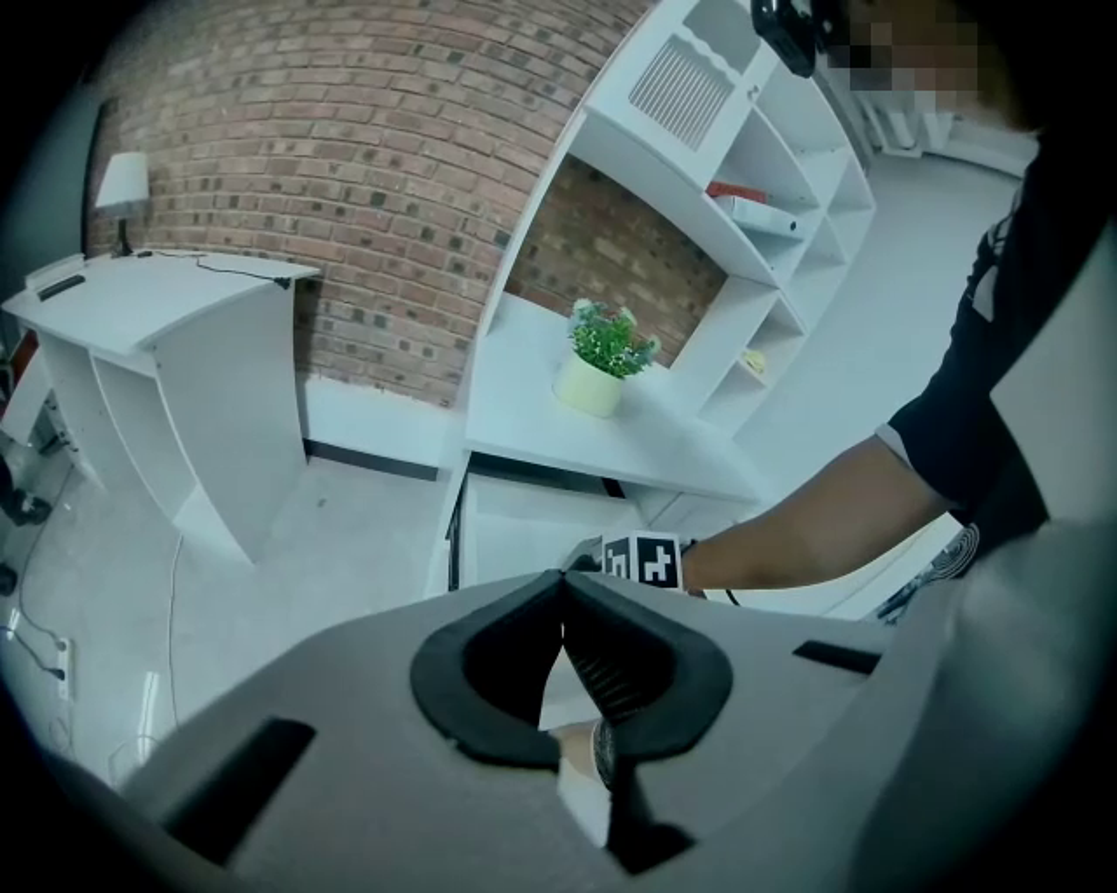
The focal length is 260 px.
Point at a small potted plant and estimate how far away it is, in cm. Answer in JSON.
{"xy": [611, 351], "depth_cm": 41.7}
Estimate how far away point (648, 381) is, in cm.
93.9
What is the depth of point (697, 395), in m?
0.833
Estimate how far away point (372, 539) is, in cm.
79.3
